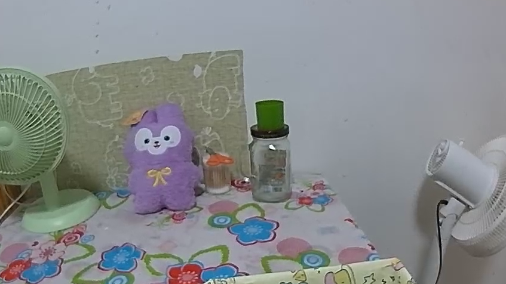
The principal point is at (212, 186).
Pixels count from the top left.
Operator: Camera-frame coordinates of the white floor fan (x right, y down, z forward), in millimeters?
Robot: [587, -5, 637]
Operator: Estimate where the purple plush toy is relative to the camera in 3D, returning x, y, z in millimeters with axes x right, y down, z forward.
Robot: [-93, -67, 690]
